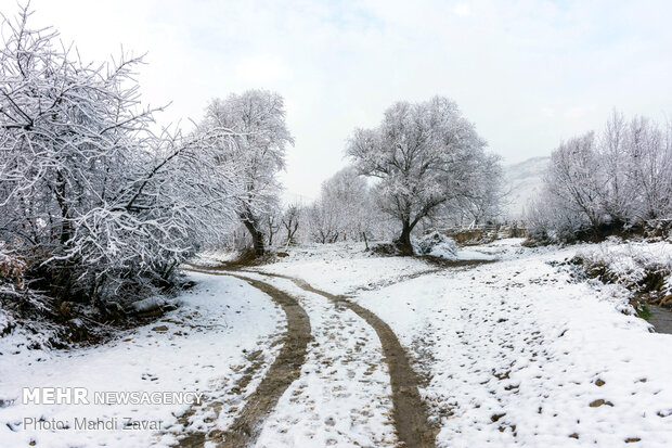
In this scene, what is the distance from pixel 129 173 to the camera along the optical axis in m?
7.68

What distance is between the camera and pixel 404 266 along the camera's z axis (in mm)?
20891

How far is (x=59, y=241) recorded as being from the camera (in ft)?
24.2

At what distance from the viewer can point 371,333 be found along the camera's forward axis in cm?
923

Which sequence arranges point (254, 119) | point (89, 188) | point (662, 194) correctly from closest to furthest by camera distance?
point (89, 188)
point (662, 194)
point (254, 119)

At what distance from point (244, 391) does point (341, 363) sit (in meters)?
2.22

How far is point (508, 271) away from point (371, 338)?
28.3 feet

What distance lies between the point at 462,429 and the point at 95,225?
7.38 meters

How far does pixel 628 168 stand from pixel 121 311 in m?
27.9

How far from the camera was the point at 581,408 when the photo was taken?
4254 mm

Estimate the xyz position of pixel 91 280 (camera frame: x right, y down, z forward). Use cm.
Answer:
(-601, 139, 784)

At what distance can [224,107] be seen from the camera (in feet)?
83.6

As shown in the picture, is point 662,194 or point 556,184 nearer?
point 662,194

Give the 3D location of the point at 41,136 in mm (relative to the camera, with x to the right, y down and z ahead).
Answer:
(-6010, -1793, 6516)

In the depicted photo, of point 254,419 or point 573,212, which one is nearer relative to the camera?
point 254,419

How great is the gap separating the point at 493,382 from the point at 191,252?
415 inches

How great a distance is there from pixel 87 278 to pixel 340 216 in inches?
1414

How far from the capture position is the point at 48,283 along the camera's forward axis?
736 centimetres

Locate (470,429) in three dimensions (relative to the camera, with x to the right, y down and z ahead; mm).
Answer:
(2036, 3090, 4812)

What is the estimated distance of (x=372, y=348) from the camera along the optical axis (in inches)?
320

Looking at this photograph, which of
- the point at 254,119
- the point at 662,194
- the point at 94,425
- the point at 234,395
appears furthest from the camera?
the point at 254,119

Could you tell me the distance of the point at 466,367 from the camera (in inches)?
269

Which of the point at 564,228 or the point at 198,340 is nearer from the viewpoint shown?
the point at 198,340
